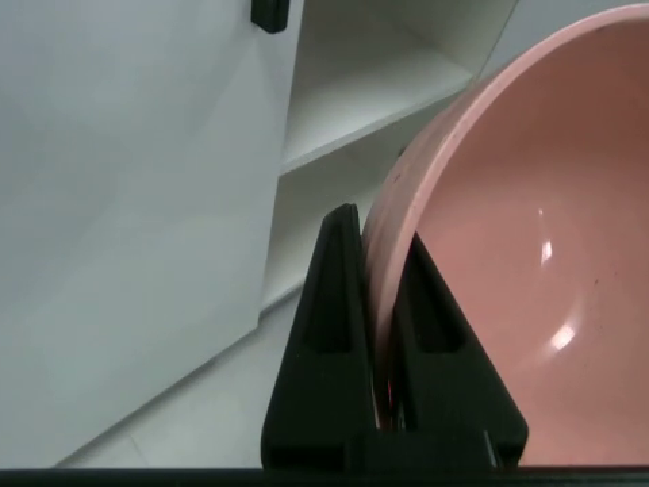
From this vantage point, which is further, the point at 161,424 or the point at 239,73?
the point at 161,424

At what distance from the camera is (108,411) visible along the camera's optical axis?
1.610ft

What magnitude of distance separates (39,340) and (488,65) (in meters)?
0.606

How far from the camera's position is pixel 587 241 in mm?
169

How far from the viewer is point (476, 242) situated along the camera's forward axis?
0.161 meters

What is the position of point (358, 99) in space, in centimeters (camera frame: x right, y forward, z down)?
(4.4, 57.0, -18.2)

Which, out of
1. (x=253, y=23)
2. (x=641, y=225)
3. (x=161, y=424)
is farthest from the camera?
(x=161, y=424)

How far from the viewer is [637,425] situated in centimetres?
16.1

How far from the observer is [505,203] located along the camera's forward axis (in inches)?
6.35

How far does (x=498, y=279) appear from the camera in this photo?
0.168 meters

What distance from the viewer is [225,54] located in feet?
0.871

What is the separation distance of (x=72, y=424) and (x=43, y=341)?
0.166 meters

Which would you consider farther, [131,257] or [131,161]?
[131,257]

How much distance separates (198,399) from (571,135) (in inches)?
26.06

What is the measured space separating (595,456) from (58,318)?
334 millimetres

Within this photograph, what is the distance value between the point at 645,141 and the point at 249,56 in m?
0.220

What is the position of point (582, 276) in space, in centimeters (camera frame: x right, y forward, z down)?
(10.2, 17.3, 1.3)

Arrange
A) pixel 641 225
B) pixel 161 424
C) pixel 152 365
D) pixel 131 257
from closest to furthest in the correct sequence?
pixel 641 225
pixel 131 257
pixel 152 365
pixel 161 424

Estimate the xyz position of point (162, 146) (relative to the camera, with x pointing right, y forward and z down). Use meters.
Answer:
(-0.100, 0.280, -0.060)

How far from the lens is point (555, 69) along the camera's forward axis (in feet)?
0.405

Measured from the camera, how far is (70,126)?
22.7cm

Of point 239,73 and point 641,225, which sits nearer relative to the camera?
point 641,225

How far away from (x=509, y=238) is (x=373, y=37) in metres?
0.621
